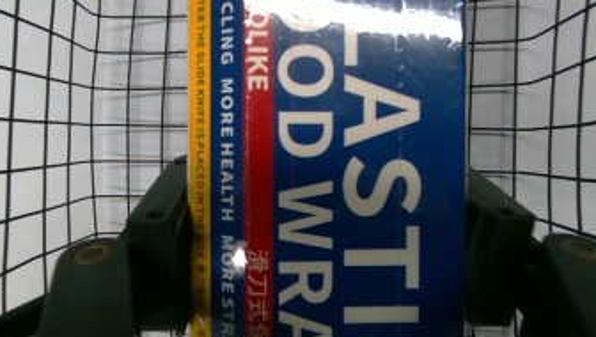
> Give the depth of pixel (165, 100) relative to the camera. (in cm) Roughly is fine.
14
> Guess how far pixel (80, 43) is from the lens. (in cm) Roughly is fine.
15
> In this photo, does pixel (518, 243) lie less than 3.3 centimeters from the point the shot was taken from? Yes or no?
no
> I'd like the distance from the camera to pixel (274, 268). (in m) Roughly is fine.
0.06
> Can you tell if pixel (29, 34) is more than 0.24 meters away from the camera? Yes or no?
no
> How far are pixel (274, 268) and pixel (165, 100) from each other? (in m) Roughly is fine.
0.10
